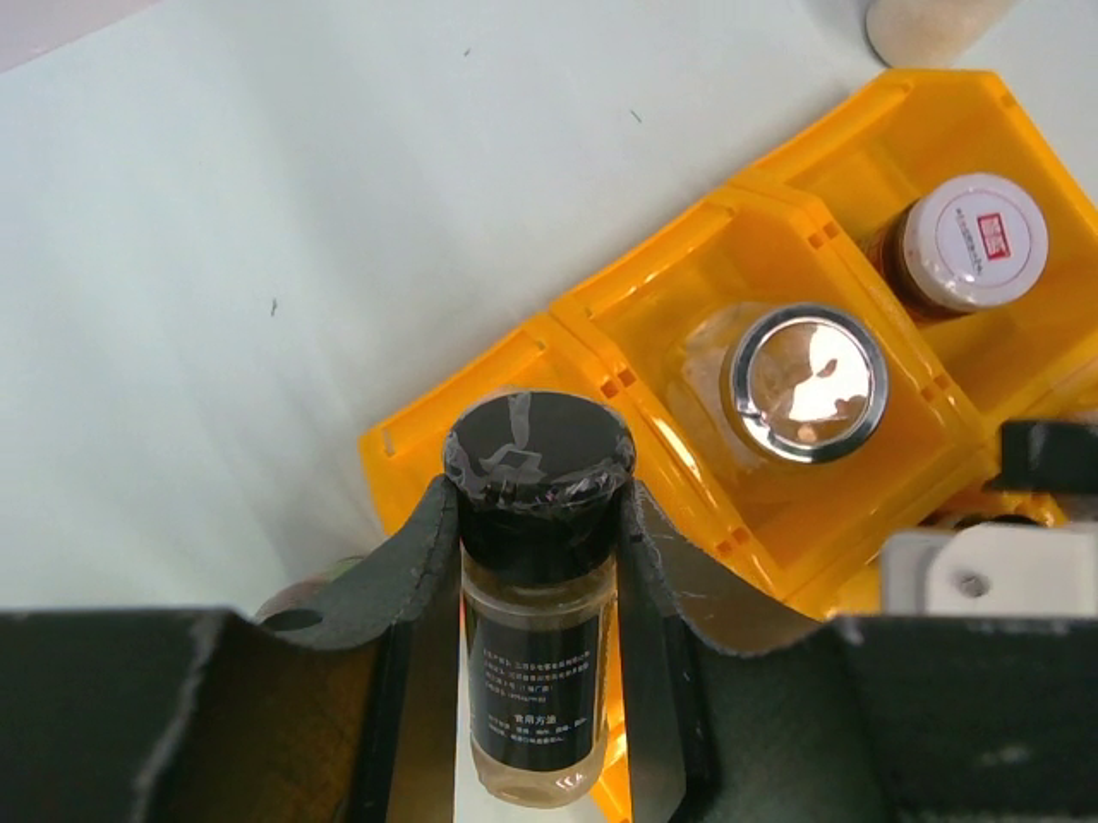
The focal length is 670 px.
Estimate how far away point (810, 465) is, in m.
0.28
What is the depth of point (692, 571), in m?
0.09
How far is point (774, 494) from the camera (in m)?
0.38
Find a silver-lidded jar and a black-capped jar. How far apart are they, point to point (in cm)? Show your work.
Silver-lidded jar: at (807, 372), depth ~ 28.4 cm
Black-capped jar: at (539, 462), depth ~ 13.8 cm
Offset across the image ~ 11.4 cm
Depth offset = 28.4 - 13.8 = 14.6 cm
Total distance = sqrt(offset across the image**2 + depth offset**2) = sqrt(11.4**2 + 14.6**2) = 18.5 cm
